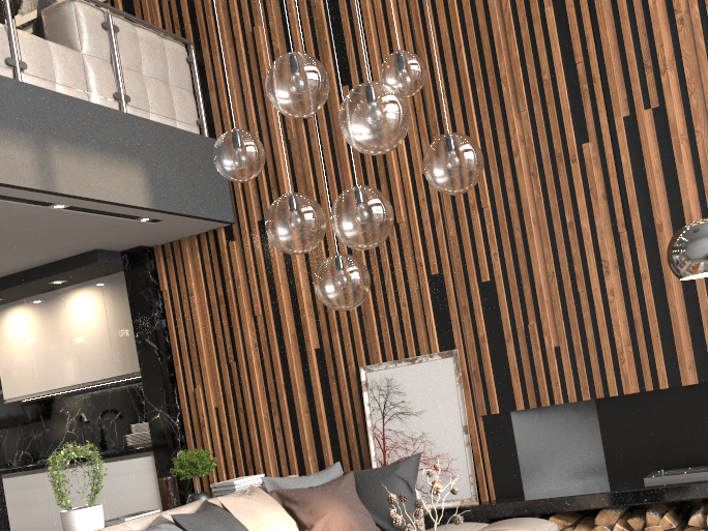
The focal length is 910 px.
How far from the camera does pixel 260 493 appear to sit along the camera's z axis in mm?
5177

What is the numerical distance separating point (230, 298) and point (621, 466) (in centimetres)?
299

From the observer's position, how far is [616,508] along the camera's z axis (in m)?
5.17

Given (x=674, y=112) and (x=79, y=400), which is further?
(x=79, y=400)

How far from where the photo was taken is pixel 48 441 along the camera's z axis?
8166 mm

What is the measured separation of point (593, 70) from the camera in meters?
5.49

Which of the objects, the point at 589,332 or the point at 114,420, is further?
the point at 114,420

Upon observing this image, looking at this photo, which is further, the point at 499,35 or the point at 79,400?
the point at 79,400

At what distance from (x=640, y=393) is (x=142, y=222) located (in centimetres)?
347

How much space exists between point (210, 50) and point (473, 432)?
3375 mm

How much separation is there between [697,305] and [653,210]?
60cm

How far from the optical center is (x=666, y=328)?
17.1 ft

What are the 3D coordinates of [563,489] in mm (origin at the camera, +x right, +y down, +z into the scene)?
(1334, 1416, 5593)

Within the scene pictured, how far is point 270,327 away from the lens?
648cm

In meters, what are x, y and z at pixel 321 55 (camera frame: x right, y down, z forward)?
(-0.22, -1.41, 6.42)

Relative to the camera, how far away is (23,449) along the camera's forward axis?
831cm

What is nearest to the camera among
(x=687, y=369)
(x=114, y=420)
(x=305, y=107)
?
(x=305, y=107)

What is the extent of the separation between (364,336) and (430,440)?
2.80 feet

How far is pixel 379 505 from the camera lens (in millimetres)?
5370

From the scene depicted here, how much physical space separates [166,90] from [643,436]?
13.0 ft

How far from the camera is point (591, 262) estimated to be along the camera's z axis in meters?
5.42

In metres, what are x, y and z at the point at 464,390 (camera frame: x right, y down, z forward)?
(0.71, 0.80, 5.76)

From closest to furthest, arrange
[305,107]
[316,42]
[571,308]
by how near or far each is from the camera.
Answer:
[305,107] → [571,308] → [316,42]
